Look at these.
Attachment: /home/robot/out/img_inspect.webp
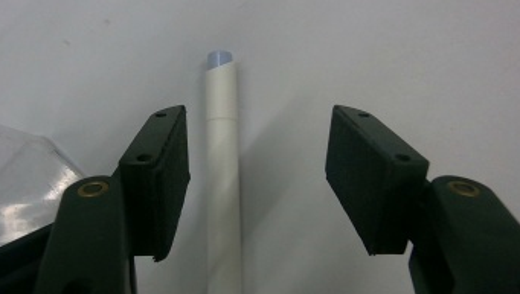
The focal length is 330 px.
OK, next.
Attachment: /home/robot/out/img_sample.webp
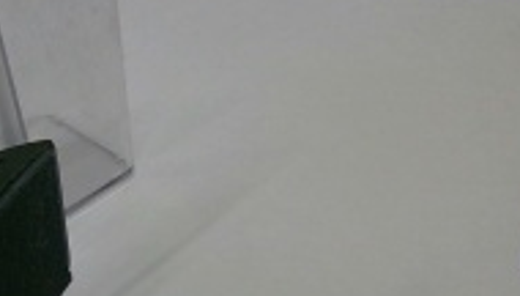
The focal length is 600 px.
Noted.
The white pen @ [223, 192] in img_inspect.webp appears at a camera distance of 0.130 meters.
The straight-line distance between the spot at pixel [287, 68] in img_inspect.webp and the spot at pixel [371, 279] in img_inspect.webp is 0.093 meters.
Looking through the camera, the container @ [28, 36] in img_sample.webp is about 0.167 meters away.
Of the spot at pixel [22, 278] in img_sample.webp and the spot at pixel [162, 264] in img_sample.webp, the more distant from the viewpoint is the spot at pixel [162, 264] in img_sample.webp.
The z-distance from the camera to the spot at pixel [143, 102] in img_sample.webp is 0.273 meters.
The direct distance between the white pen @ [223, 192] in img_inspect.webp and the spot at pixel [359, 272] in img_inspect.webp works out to 0.062 meters.
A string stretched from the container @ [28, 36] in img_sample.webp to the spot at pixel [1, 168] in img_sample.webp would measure 0.087 meters.
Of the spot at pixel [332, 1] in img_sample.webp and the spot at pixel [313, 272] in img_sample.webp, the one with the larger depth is the spot at pixel [332, 1] in img_sample.webp.
